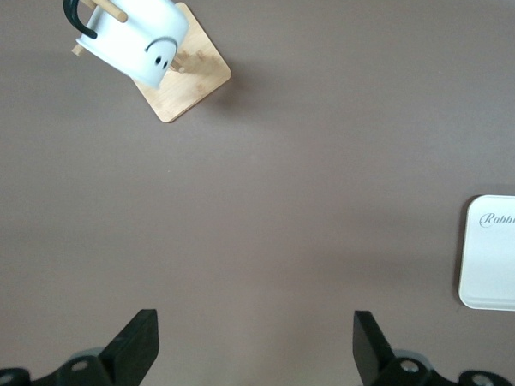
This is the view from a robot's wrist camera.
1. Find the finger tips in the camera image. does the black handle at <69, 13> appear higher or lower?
In the camera image, the black handle at <69, 13> appears higher than the finger tips.
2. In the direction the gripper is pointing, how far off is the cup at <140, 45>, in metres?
Around 0.173 m to go.
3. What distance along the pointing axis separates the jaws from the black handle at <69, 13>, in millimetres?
That'd be 136 mm.
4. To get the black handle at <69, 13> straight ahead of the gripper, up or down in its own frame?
Move up.
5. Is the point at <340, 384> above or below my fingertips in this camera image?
In the camera image, the point at <340, 384> is below the fingertips.
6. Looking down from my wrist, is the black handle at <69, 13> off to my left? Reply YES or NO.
YES
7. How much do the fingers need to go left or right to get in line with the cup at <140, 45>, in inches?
My estimate is 4.8 in left.
